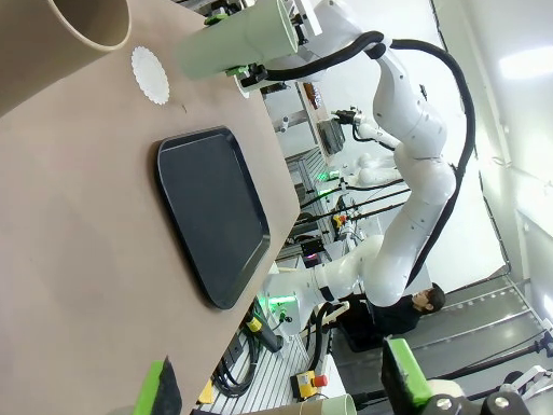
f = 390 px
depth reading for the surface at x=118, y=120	0.4m
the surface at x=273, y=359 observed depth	1.0m
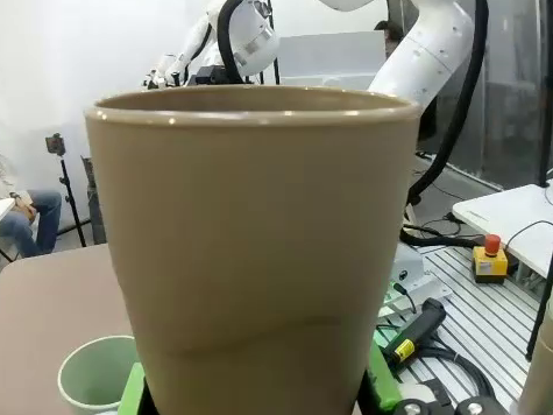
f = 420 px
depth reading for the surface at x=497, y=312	0.7m
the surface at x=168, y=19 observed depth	2.8m
